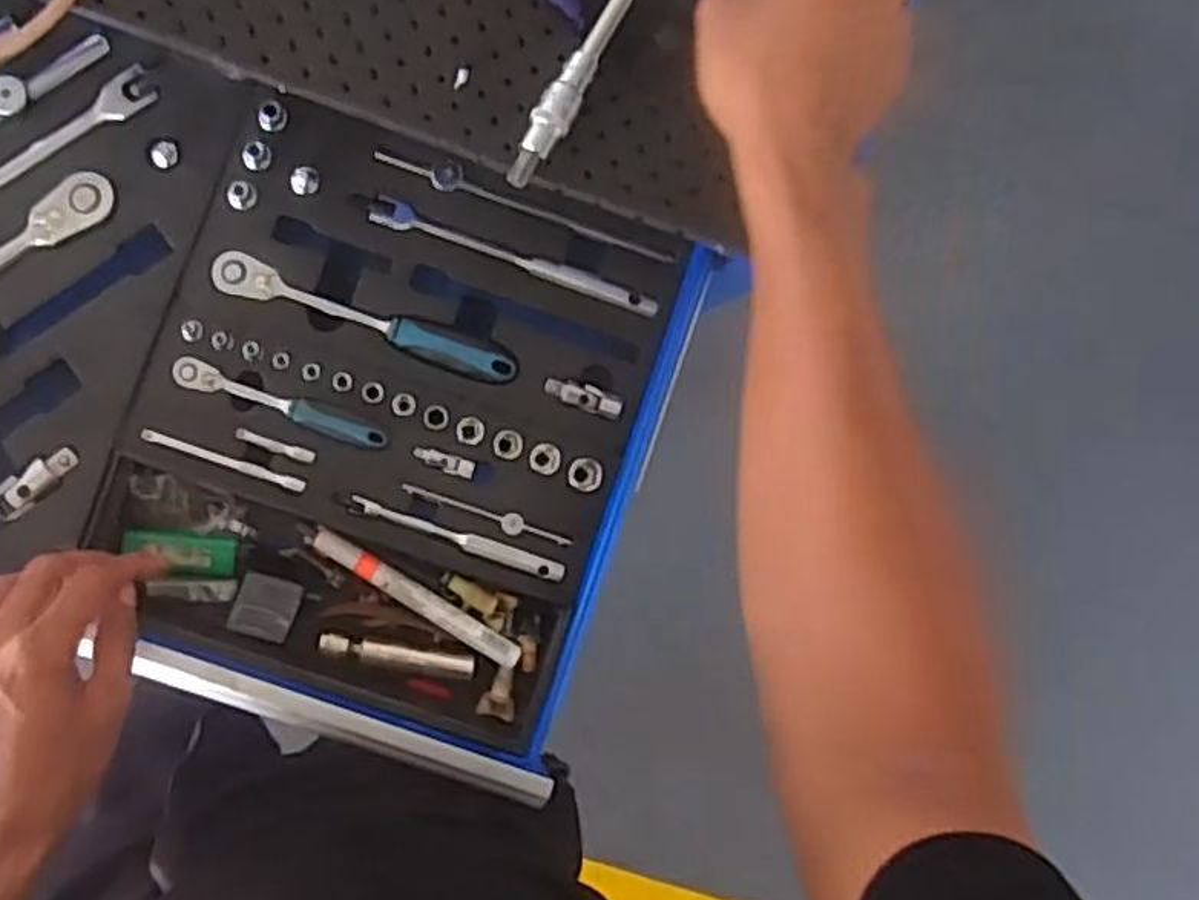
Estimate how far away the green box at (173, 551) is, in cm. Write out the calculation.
Opposite edges: (120, 549), (239, 557)
Actual span ≈ 7.3 cm
Span in pixels = √((239 − 120)² + (557 − 549)²) = 119 px
Focal length ≈ 950 px
Distance from the camera = focal length × actual span / span in pixels = 950 × 7.3 / 119 = 58.3 cm
